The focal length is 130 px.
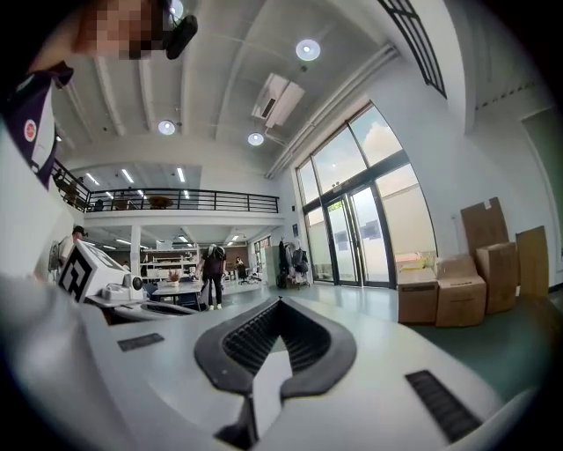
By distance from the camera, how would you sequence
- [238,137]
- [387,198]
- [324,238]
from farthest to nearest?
[238,137] > [324,238] > [387,198]

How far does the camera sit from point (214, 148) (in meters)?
4.432

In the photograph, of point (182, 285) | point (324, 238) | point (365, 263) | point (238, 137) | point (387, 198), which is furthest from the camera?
point (238, 137)

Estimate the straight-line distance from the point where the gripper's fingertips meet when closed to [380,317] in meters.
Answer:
2.127

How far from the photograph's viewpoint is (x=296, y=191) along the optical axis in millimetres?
4555

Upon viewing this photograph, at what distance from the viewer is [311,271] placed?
4.134m

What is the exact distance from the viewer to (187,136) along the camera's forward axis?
385.6 cm

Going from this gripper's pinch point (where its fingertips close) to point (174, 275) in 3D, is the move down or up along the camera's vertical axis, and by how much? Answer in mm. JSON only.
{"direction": "down", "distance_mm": 603}

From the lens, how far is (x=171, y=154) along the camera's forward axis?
366.2 cm

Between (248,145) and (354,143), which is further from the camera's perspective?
(248,145)

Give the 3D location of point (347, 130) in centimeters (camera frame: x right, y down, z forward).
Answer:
(180.7, -276.8, 296.9)

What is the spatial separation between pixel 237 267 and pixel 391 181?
6833 mm

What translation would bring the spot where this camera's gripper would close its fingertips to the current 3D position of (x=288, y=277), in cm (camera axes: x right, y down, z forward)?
(22.7, 143.7, 393.1)

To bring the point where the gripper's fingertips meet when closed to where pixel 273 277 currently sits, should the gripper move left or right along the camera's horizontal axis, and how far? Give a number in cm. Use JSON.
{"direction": "left", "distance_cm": 31.8}

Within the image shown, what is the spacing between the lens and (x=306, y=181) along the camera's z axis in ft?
14.739

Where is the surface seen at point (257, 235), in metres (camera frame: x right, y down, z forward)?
(-1.210, 0.257, 6.449)

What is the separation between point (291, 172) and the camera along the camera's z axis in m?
4.661

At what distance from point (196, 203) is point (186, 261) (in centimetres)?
197.2

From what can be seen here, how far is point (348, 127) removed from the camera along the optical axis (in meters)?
2.860

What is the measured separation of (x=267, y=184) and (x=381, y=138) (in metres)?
4.261

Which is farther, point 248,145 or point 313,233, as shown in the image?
point 248,145

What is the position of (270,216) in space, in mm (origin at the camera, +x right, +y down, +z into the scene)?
(-419, -517, 4815)

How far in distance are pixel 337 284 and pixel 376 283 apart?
43.45 inches

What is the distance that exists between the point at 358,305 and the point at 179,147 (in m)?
7.048

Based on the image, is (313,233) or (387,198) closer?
(387,198)

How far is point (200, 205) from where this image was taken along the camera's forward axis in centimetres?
401.5

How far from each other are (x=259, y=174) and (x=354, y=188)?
12.710 ft
